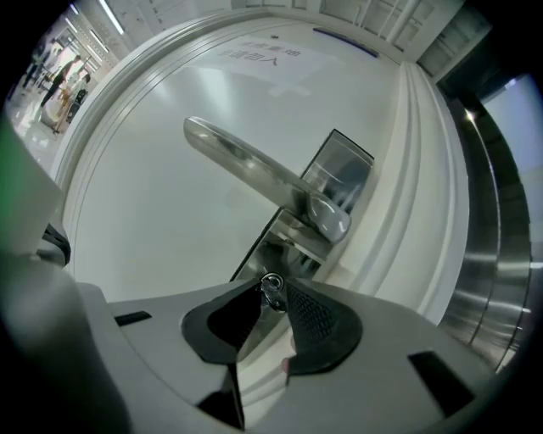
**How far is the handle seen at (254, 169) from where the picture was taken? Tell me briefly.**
2.9 inches from the camera.

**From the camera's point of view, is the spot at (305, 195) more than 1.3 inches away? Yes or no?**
Yes.

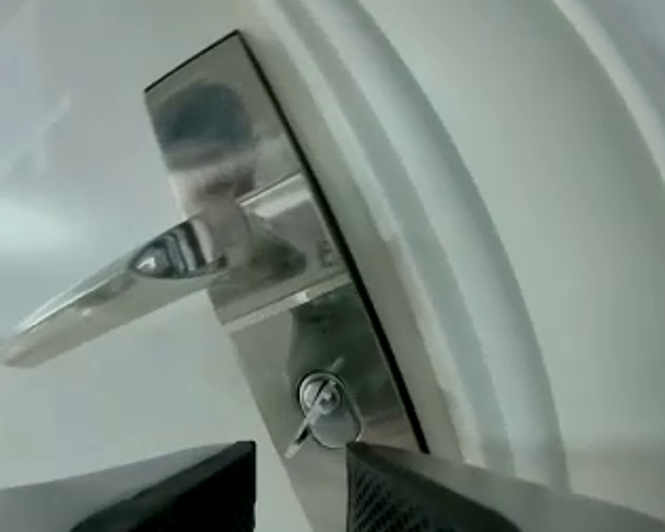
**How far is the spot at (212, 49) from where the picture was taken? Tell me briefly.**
6.3 inches from the camera.

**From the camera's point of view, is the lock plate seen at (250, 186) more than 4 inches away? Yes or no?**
Yes.

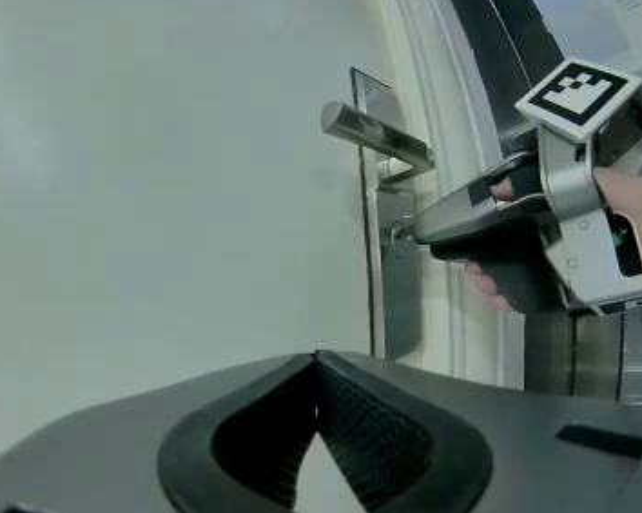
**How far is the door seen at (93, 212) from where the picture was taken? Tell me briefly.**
5.3 inches from the camera.

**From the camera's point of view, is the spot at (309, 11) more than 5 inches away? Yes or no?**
Yes.

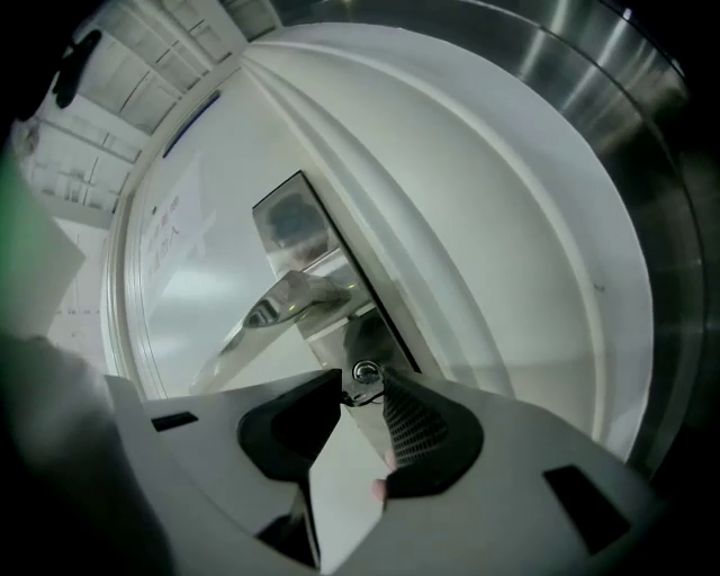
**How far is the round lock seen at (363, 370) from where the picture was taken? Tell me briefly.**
4.9 inches from the camera.

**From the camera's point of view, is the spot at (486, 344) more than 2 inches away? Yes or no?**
Yes.

